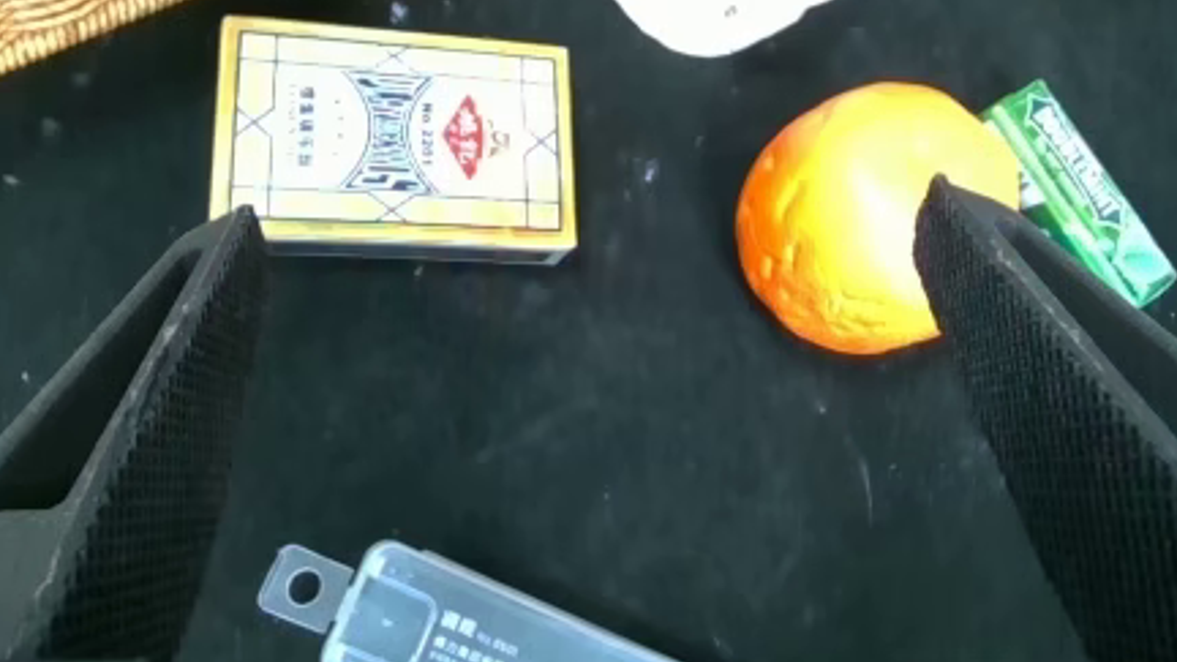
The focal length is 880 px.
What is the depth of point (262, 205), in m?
0.223
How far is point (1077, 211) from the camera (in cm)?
28.7
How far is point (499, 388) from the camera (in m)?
0.242
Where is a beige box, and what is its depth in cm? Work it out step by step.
Position in the image: (393, 132)
Endpoints: (215, 132), (571, 155)
Size in the image = √((571 − 215)² + (155 − 132)²) = 357 px
True size ≈ 9.5 cm
Distance = focal length × true size / size in the image = 880 × 9.5 / 357 = 23.4 cm
